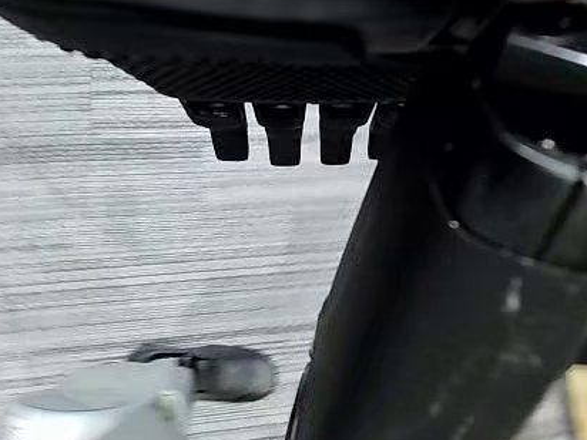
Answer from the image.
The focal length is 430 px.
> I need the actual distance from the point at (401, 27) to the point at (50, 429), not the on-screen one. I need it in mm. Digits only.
280
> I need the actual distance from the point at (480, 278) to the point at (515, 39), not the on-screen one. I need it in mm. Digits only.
26
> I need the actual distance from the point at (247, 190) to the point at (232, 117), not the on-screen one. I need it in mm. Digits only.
520
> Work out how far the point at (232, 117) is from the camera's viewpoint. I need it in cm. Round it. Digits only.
14
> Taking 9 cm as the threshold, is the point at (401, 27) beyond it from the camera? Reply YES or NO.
NO.
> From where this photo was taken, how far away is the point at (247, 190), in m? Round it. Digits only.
0.65
